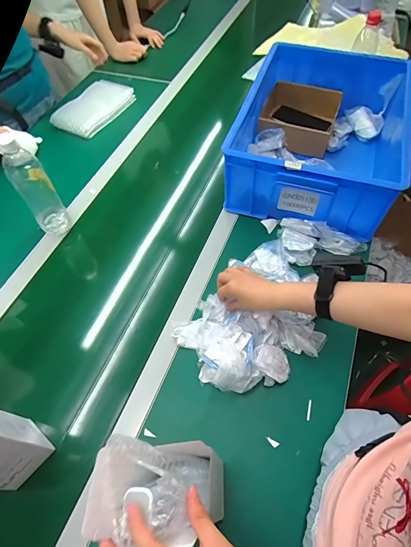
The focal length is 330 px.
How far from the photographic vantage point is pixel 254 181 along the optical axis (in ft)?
2.218

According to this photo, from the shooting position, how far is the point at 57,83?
133.6cm

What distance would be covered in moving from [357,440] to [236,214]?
0.515 m

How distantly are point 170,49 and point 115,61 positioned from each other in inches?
7.93

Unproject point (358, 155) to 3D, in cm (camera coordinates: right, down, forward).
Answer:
(41.8, -32.2, 89.7)

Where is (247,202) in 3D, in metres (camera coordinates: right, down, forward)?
(0.094, -0.155, 0.729)

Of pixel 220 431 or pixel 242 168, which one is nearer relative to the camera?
pixel 220 431

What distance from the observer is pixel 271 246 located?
657 mm

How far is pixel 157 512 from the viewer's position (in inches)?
10.74

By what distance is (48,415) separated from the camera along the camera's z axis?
90.4 centimetres

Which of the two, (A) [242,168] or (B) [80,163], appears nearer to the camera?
(A) [242,168]

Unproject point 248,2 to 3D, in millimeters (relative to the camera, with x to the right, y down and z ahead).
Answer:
(180, -1109, 1397)

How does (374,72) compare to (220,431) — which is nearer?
(220,431)

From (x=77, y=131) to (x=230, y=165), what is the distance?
50.1 centimetres

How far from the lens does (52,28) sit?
0.991 meters

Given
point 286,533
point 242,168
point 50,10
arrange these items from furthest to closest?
point 50,10
point 242,168
point 286,533

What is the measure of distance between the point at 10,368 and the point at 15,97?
706 millimetres

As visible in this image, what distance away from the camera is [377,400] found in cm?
100.0

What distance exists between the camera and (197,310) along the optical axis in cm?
62.6

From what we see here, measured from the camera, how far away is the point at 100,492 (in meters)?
0.276

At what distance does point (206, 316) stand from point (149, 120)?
61.6cm

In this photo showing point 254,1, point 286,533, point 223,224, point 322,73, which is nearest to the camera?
point 286,533

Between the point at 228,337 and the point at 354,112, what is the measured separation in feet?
2.386
